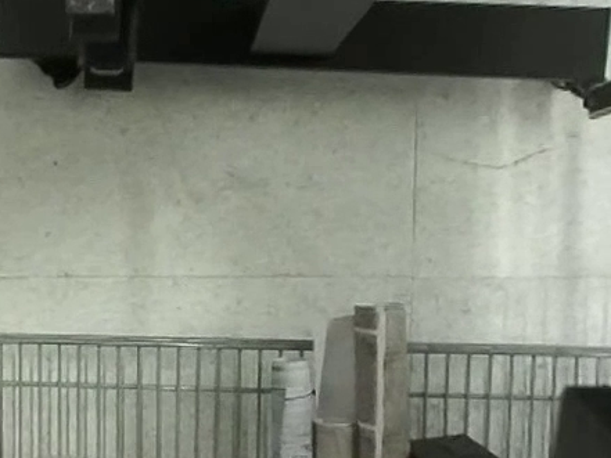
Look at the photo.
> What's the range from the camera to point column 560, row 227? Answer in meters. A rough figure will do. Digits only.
1.17
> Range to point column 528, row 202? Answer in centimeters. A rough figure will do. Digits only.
116
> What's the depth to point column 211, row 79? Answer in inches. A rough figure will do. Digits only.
45
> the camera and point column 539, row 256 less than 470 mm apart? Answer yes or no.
No
